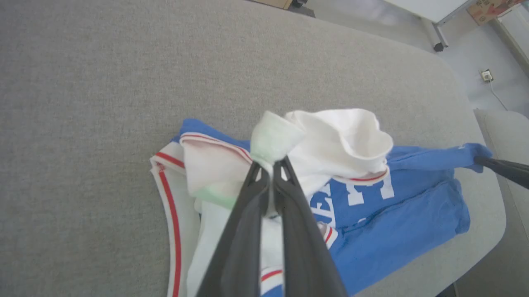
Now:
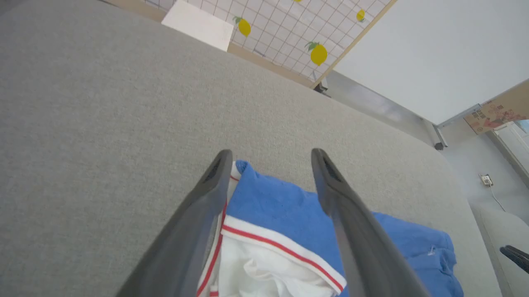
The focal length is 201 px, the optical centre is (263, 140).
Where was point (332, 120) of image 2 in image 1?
[310, 51]
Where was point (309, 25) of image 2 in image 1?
out of view
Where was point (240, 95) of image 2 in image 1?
[166, 47]
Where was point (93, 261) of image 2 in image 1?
out of view
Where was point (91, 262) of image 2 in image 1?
out of view
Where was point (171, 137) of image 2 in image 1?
[71, 144]
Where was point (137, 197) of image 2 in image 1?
[50, 244]
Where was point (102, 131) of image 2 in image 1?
out of view
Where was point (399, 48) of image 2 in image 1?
out of view
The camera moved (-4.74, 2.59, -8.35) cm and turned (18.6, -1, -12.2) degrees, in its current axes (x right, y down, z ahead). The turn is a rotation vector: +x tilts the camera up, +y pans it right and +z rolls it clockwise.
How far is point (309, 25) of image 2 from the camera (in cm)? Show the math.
Same point in image 1: out of view, so can't triangulate
Depth by eye: about 77.8 cm
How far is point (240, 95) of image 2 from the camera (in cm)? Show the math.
Same point in image 1: (166, 47)
Lens distortion: small
With the camera's turn undone = (166, 47) rotated by (-18.6, 1, 12.2) degrees = (193, 102)
Parallax in x = 193 - 240 = -47 px
Pixels from centre = 193 - 263 = -70 px
Depth = (focal length * move right - pixels from centre * move ahead) / parallax = (201 * (-4.74) - (-70) * (-8.35)) / (-47) = (-952.74 - 584.5) / (-47) = -1537.24 / (-47) = 32.7 cm
